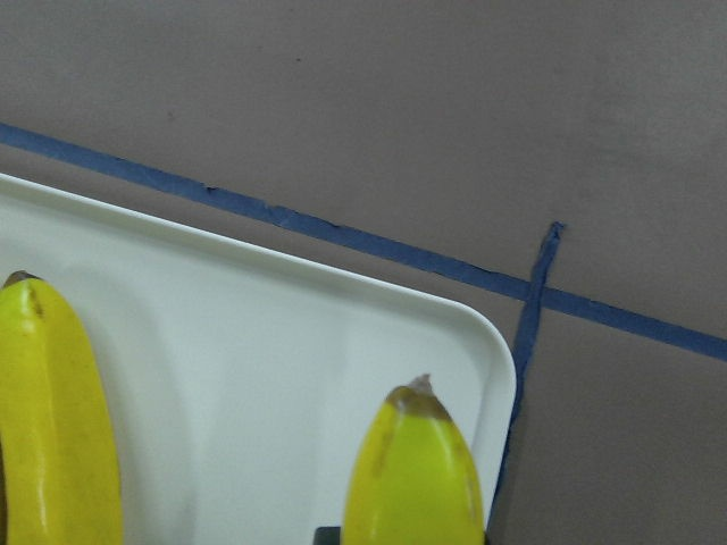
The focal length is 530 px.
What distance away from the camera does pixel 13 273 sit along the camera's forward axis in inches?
9.05

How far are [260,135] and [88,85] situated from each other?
0.300 ft

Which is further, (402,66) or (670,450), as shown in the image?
(402,66)

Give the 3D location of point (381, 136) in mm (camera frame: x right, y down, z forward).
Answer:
(8, -69, 262)

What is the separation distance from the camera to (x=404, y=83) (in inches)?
10.51

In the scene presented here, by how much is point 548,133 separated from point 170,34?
0.20 meters

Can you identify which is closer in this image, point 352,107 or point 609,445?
point 609,445

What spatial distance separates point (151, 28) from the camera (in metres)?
0.27

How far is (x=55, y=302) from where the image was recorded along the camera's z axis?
8.76 inches

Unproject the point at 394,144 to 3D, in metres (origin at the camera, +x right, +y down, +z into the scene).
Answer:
(0.015, -0.065, 0.262)

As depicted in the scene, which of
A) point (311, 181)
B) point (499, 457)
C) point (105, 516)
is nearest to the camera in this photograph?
point (105, 516)

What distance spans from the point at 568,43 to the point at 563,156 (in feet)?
0.20

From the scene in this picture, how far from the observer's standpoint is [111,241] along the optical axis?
251 millimetres

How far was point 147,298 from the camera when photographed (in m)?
0.25

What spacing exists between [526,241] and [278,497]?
0.539 feet

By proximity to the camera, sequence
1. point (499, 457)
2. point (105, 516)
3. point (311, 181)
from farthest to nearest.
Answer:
1. point (311, 181)
2. point (499, 457)
3. point (105, 516)

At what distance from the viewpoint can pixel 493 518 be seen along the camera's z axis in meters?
0.23

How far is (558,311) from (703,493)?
0.10 m

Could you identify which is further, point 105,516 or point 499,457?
point 499,457

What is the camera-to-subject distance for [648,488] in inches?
9.32

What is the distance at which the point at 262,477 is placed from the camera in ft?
0.77

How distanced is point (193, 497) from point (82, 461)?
0.05m

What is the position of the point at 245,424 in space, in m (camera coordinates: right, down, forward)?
(-0.053, 0.067, 0.237)
